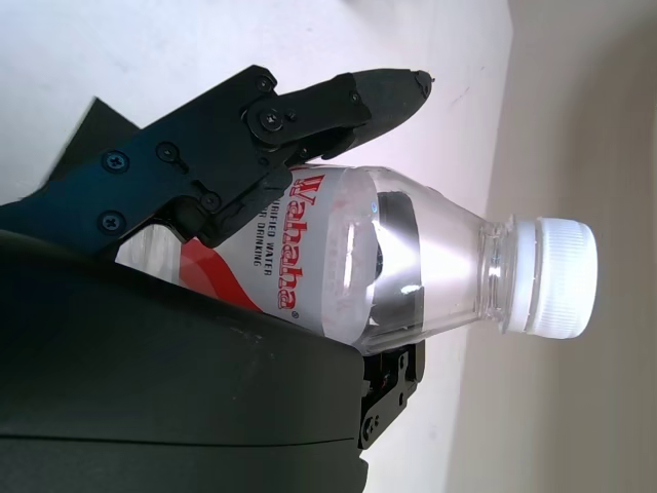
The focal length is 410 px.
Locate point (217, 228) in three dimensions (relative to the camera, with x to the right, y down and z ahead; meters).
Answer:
(-0.024, -0.004, 0.079)

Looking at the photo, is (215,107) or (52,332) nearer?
(52,332)

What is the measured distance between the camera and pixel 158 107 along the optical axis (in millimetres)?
196

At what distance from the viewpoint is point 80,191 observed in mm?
64

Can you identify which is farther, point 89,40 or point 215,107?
point 89,40

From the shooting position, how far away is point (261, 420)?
7.0 cm

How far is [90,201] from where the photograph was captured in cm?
6.5

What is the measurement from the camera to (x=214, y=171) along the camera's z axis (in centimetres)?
7.6

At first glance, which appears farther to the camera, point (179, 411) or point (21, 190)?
point (21, 190)

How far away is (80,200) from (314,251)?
4.7cm

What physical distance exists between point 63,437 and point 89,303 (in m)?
0.016

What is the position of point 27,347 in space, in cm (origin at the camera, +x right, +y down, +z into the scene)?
(-3.6, 1.2, 4.6)

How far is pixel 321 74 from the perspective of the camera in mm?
309

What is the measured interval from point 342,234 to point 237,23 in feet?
0.663

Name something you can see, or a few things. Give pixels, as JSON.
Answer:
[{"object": "bottle", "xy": [400, 266]}, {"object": "red-printed label", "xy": [287, 266]}, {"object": "cap", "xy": [554, 276]}]

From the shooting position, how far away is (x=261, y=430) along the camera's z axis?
70 millimetres

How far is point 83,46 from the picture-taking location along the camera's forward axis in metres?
0.167
